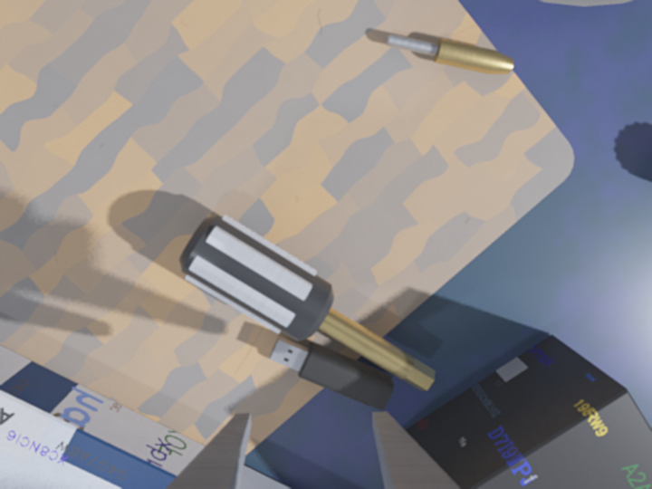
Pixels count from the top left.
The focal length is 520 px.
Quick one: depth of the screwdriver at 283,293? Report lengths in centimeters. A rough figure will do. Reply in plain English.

It's about 17 cm away.

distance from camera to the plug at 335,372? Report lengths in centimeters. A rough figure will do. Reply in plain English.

Looks like 19 cm.

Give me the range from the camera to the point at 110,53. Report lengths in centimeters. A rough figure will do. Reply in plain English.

It's about 18 cm away.

